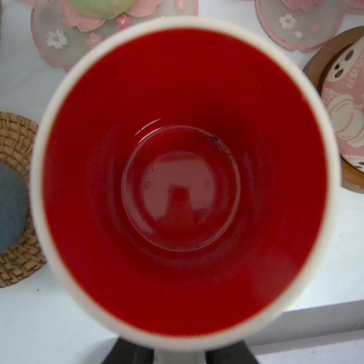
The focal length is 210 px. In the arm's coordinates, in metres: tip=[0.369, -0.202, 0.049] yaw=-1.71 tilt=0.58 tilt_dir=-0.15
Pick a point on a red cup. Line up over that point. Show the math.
Red cup: pixel (184, 188)
Going straight down, the gripper lands at: (177, 267)
Error right in the picture ≈ 0.005 m
Error up in the picture ≈ 0.047 m
Picture right, in the arm's axes = (cos(yaw), sin(yaw)) = (cos(-1.71), sin(-1.71)) = (-0.139, -0.990)
Picture up, in the arm's axes = (-sin(yaw), cos(yaw)) = (0.990, -0.139)
Move = error right × picture right + error up × picture up = 0.005 × (-0.139, -0.990) + 0.047 × (0.990, -0.139) = (0.046, -0.011) m
Goal = tip + move = (0.369, -0.202) + (0.046, -0.011) = (0.415, -0.213) m
Distance to move = √(0.046² + (-0.011)²) = 0.047 m
Lined up before the move (within 0.02 m)? 0.047 ≥ 0.02, so no
